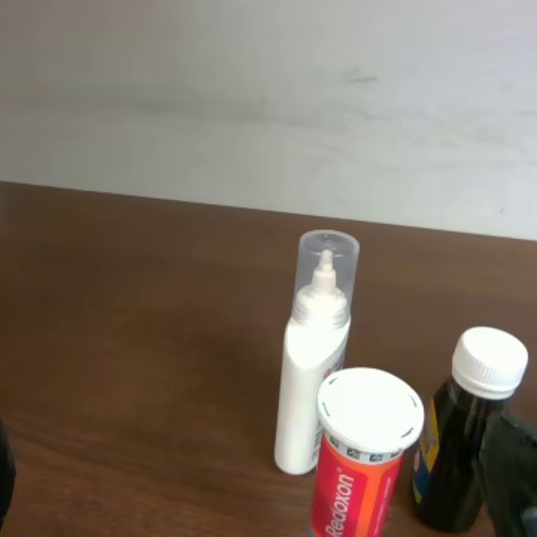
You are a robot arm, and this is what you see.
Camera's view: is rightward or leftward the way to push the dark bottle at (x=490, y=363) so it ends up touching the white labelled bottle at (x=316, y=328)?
Leftward.
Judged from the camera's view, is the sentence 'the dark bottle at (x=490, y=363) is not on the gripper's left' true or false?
True.
